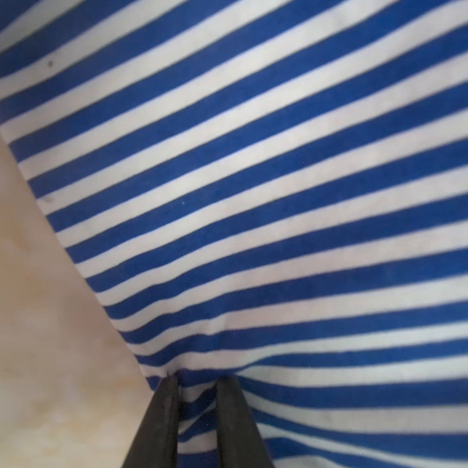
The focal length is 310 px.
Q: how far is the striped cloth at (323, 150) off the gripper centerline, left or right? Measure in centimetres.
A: Right: 3.1 cm
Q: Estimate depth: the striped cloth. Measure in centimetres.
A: 7.0 cm
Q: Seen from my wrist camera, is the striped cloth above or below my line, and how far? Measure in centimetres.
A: Up: 7.0 cm
